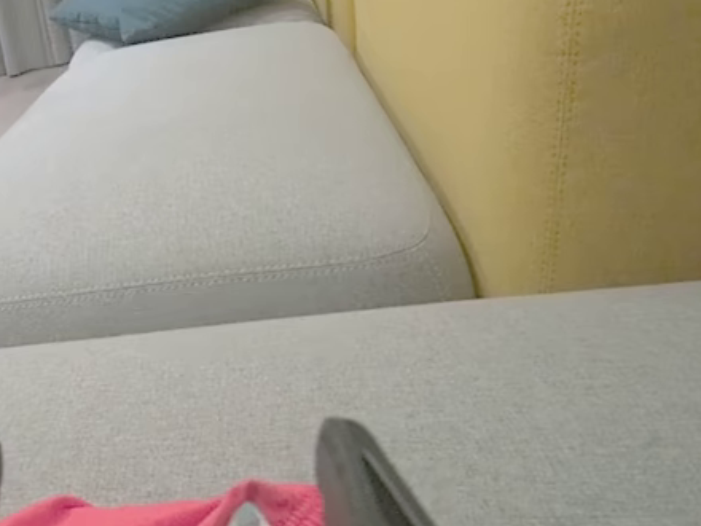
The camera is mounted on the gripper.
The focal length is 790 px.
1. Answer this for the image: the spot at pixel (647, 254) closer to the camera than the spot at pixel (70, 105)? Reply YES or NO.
YES
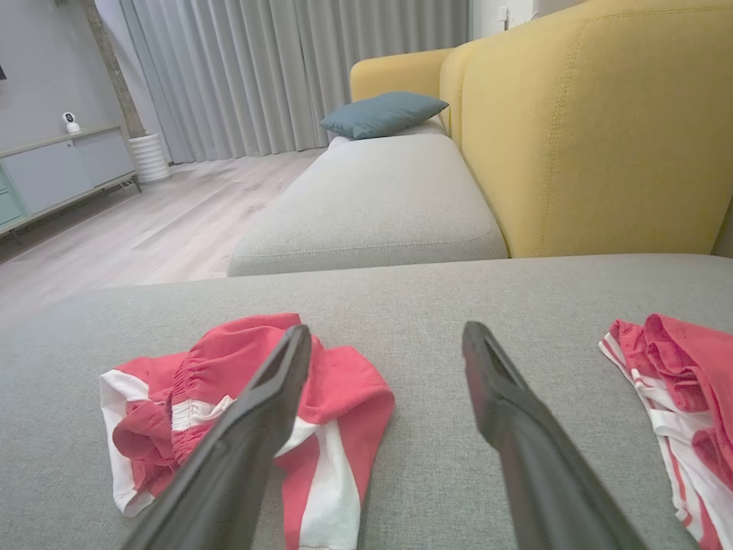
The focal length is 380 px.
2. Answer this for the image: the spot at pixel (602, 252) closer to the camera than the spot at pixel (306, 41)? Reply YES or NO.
YES
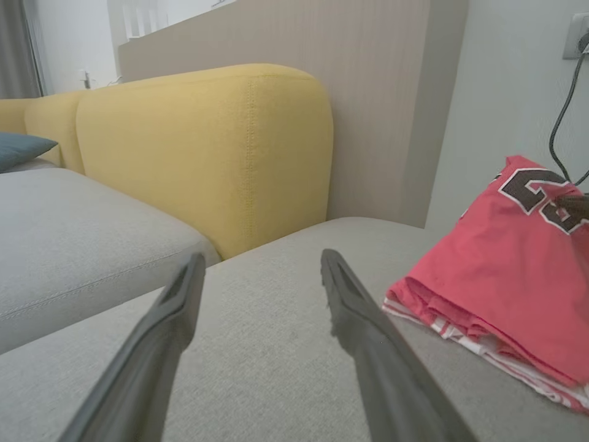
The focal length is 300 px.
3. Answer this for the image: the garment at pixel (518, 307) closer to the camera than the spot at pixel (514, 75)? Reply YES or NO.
YES
